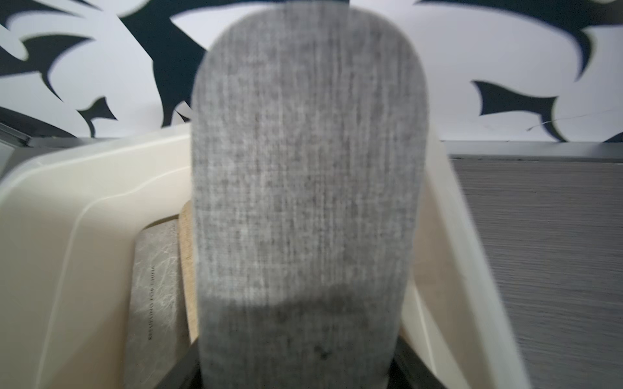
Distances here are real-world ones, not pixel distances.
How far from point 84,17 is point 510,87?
Straight line: 454 mm.
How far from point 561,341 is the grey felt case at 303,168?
Straight line: 337 mm.
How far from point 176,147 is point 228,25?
Straight line: 133 mm.
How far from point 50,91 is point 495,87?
Straight line: 602 mm.
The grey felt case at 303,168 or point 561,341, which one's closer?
That would be the grey felt case at 303,168.
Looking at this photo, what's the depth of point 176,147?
164 mm.
